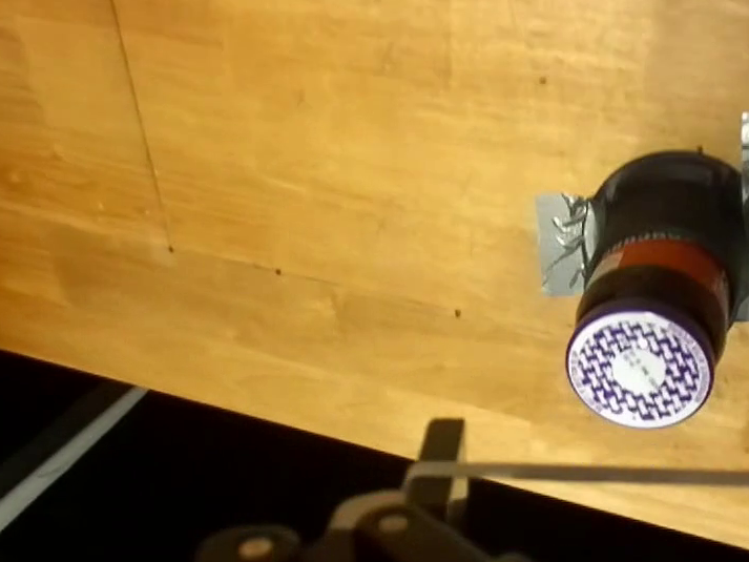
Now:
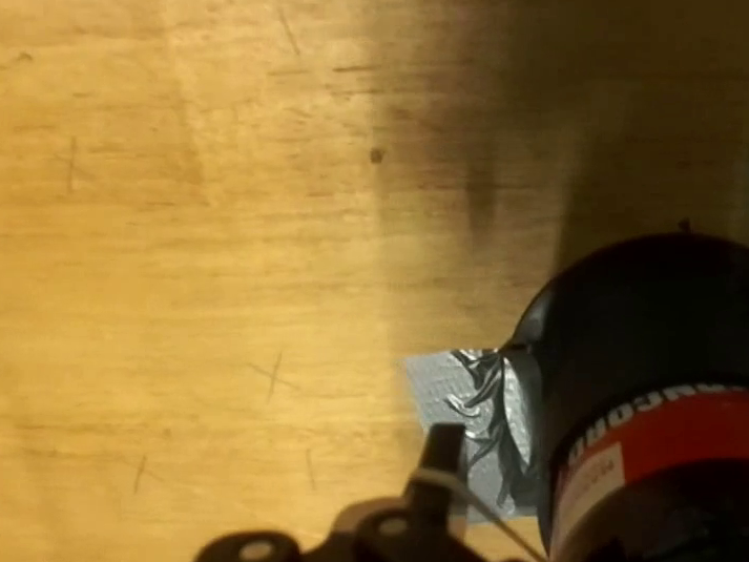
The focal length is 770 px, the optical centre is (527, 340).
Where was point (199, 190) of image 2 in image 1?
[448, 81]
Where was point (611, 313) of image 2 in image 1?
[645, 189]
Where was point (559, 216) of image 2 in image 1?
[633, 131]
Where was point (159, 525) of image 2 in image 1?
[384, 260]
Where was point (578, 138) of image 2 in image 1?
[650, 90]
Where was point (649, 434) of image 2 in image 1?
[637, 250]
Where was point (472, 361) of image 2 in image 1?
[570, 201]
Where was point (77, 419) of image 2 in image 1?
[355, 191]
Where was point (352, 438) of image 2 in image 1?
[498, 232]
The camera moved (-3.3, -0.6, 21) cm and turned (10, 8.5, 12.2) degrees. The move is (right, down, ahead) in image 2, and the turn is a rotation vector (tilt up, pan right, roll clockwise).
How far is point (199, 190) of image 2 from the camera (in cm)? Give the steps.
Same point in image 1: (448, 81)
Lens distortion: small
Corrected for the turn = (448, 81) rotated by (-10, -8.5, -12.2) degrees = (297, 251)
Disparity in x = 297 − 199 = 98 px
Pixels from centre = 297 − 527 = -230 px
Depth = (focal length × move right − pixels from centre × move ahead) / disparity = (770 × (-3.3) − (-230) × 21) / 98 = (-2541 − (-4830)) / 98 = 2289 / 98 = 23.4 cm
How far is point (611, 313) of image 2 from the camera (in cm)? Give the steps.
Same point in image 1: (645, 189)
Lens distortion: small
Corrected for the turn = (645, 189) rotated by (-10, -8.5, -12.2) degrees = (510, 316)
Disparity in x = 510 − 611 = -101 px
Pixels from centre = 510 − 527 = -17 px
Depth = (focal length × move right − pixels from centre × move ahead) / disparity = (770 × (-3.3) − (-17) × 21) / (-101) = (-2541 − (-357)) / (-101) = -2184 / (-101) = 21.6 cm
